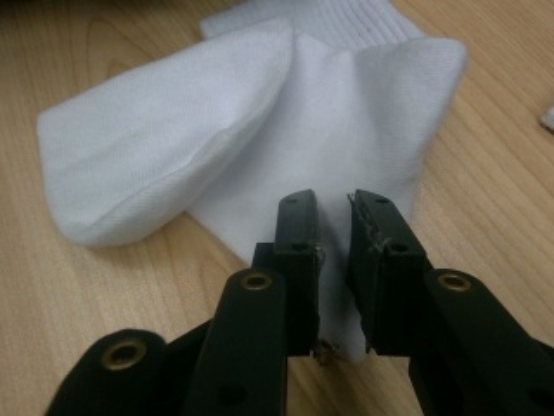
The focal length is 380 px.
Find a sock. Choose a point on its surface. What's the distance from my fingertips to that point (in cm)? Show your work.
Where the fingertips would meet: pixel (325, 229), depth: about 11.2 cm
Sock: pixel (189, 148), depth: about 9.4 cm
Ahead = object depth - fingertip depth = 9.4 - 11.2 = -1.8 cm
Right of the fingertips: about -3.5 cm
Down from the fingertips: about -2.1 cm
Distance = sqrt(ahead^2 + right^2 + down^2) = sqrt((-1.8)^2 + (-3.5)^2 + (-2.1)^2) = 4.5 cm
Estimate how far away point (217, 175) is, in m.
0.10
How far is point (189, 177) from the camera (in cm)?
9.5
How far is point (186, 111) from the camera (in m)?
0.10
